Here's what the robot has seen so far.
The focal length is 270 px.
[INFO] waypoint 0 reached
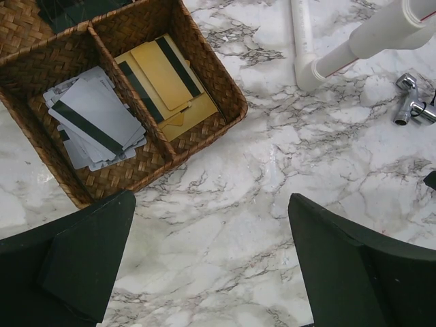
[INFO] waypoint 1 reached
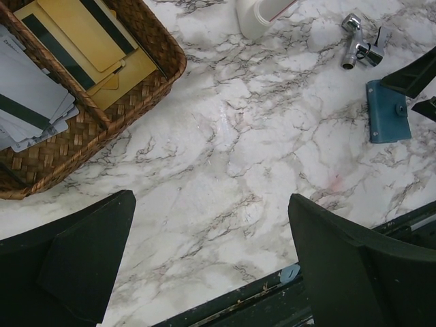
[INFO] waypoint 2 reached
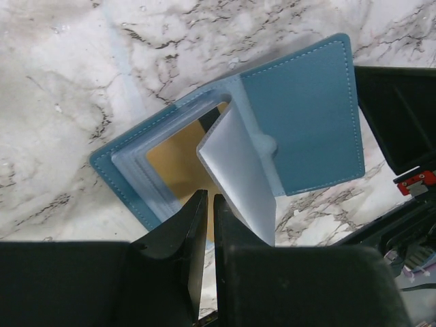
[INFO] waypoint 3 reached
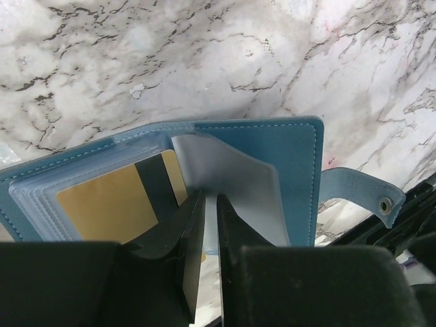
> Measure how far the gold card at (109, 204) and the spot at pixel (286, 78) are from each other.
119 millimetres
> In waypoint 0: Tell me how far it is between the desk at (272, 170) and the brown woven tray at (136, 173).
177 millimetres
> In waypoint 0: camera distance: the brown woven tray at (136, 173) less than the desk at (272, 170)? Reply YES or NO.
YES
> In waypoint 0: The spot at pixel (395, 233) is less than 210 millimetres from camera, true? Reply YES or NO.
NO
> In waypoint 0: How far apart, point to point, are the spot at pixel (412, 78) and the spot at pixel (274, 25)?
241 millimetres
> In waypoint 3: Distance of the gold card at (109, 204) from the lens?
120 millimetres
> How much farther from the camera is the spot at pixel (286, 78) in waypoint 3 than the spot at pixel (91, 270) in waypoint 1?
55 millimetres
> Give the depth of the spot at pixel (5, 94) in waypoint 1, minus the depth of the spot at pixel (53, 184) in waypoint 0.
-45 millimetres
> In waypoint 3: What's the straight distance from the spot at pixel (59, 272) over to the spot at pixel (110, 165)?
91 millimetres
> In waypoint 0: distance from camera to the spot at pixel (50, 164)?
224 millimetres
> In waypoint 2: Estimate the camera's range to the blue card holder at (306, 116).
159 millimetres
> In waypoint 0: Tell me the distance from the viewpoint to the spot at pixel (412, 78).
423 millimetres
